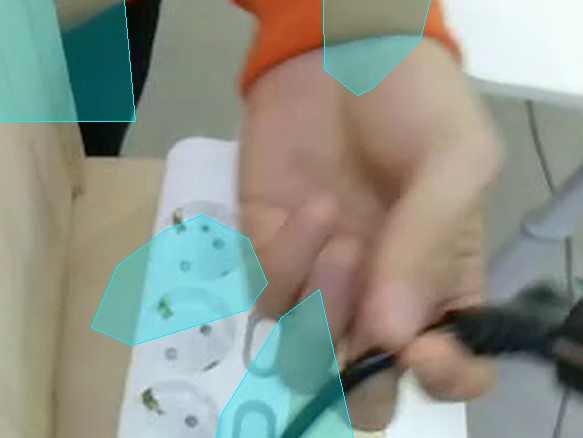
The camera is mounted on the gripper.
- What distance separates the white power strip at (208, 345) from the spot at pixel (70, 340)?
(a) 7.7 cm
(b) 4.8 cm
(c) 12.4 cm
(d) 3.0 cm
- (a)
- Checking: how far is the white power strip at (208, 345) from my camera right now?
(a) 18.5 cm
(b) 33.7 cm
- (b)
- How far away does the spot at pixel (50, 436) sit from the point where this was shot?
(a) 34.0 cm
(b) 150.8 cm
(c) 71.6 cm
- (a)
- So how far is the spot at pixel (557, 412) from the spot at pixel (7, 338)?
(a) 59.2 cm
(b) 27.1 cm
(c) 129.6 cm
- (c)
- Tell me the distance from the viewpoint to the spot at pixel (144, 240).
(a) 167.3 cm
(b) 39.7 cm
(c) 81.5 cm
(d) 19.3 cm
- (b)
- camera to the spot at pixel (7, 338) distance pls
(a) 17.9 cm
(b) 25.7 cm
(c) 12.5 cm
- (b)
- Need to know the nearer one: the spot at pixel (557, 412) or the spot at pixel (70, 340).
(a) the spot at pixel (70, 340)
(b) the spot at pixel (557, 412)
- (a)
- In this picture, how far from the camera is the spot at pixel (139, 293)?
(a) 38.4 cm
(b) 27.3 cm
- (a)
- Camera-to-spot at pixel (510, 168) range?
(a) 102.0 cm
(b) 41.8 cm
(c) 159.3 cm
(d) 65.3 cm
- (c)
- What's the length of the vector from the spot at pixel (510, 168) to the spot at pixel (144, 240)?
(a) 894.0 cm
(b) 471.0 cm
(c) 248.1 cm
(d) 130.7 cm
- (d)
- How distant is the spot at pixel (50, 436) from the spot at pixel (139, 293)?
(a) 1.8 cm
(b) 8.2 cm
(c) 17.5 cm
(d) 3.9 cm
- (b)
